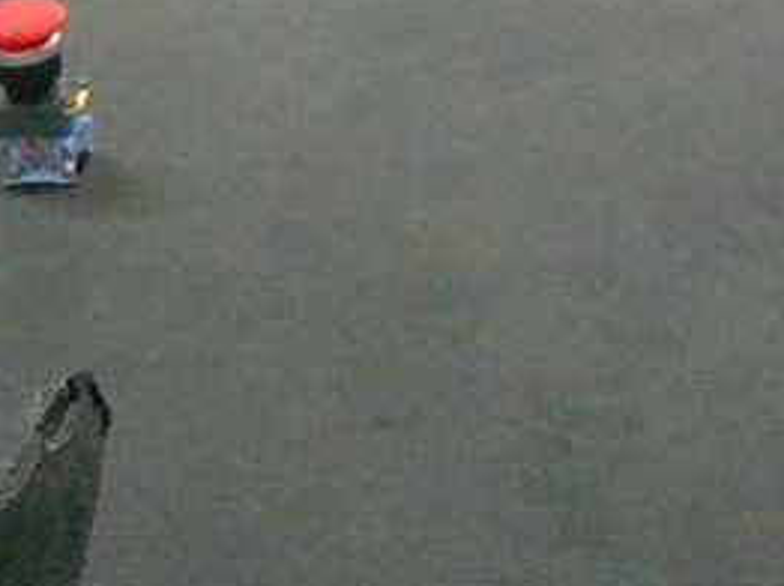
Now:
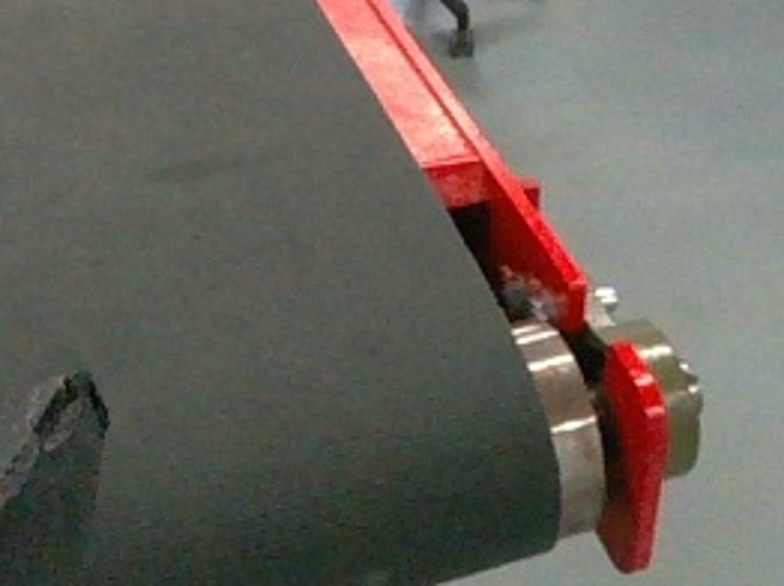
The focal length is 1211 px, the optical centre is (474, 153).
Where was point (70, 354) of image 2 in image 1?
out of view
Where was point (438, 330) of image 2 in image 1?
out of view
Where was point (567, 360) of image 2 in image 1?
out of view
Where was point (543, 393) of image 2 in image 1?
out of view
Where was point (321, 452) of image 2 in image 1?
out of view
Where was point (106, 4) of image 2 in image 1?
[731, 98]
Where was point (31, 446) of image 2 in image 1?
on the gripper
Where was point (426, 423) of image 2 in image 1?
out of view
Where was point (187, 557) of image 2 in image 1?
out of view
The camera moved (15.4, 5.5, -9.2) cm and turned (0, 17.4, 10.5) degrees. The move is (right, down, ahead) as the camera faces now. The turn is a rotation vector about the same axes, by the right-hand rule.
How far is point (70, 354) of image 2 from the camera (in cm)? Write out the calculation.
Match in image 1: out of view, so can't triangulate
Depth: about 44.1 cm
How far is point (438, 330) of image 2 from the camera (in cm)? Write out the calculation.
Match in image 1: out of view, so can't triangulate
Depth: about 45.6 cm
